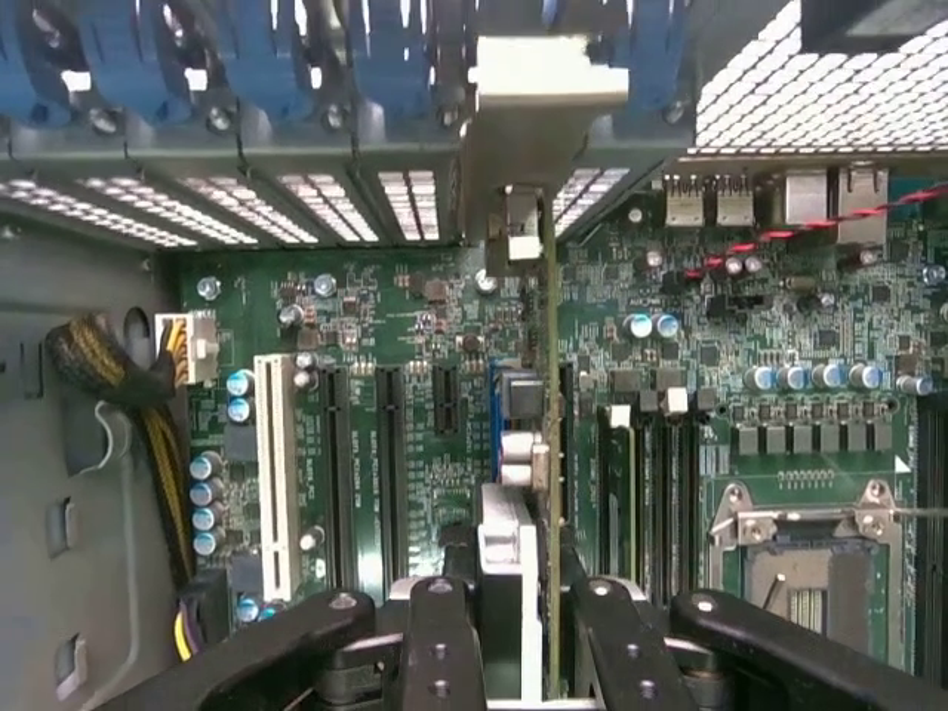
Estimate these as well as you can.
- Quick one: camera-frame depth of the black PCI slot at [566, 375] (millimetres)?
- ~211mm.
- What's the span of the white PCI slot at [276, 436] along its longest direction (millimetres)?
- ~86mm.
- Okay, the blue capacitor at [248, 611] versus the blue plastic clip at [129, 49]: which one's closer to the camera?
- The blue plastic clip.
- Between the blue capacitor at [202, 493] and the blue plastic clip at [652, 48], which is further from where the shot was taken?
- The blue capacitor.
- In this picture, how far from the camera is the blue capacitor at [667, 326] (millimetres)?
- ~212mm.
